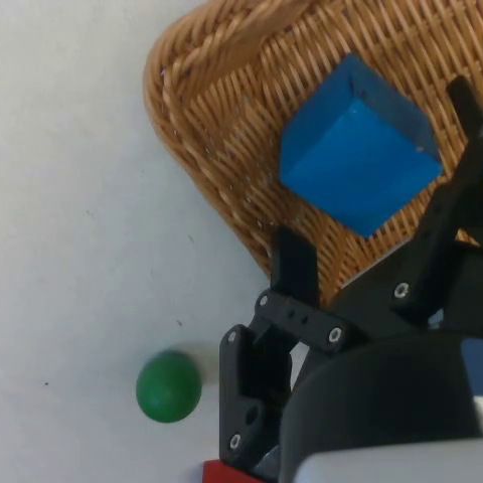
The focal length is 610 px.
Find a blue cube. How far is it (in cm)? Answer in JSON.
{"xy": [356, 145], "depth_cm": 24.2}
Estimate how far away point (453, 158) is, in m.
0.318
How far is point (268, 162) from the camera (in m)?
0.295
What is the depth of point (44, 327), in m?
0.400
